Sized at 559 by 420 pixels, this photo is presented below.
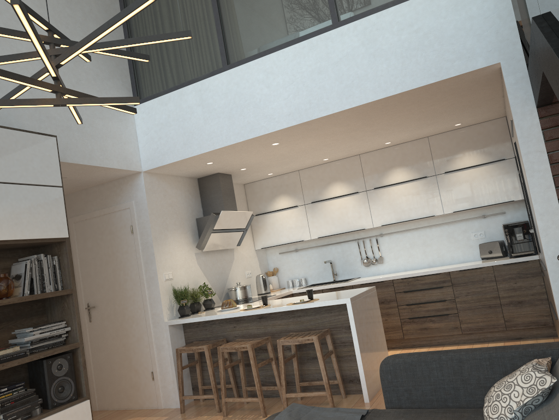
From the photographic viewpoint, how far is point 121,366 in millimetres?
5110

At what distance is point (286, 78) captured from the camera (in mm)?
4313

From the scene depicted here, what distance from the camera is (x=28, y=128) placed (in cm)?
390

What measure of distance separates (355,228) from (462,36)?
2.97 meters

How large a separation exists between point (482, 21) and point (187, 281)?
376 centimetres

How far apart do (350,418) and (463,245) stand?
4.02 metres

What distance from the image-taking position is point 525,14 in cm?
324

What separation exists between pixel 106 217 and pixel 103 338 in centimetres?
131

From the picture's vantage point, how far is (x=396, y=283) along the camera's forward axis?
565 cm

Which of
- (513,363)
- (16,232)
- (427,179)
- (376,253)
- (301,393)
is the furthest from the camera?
(376,253)

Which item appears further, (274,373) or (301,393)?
(274,373)

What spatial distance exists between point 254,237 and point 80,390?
3572mm

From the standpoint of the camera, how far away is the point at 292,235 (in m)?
6.55

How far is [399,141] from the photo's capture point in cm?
581

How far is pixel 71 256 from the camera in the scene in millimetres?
3635

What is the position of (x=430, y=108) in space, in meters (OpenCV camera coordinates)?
(1.41, -0.94, 4.51)

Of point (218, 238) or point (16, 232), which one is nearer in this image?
point (16, 232)

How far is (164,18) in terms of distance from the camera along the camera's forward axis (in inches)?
197

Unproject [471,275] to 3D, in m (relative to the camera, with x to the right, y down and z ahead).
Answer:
(2.10, 0.72, 5.29)

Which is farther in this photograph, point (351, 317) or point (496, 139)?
point (496, 139)

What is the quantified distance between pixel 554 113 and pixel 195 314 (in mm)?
3723

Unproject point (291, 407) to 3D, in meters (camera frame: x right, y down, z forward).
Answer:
(0.07, 1.06, 2.60)

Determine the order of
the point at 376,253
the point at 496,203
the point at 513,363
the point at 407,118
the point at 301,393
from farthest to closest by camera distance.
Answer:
the point at 376,253
the point at 496,203
the point at 407,118
the point at 301,393
the point at 513,363
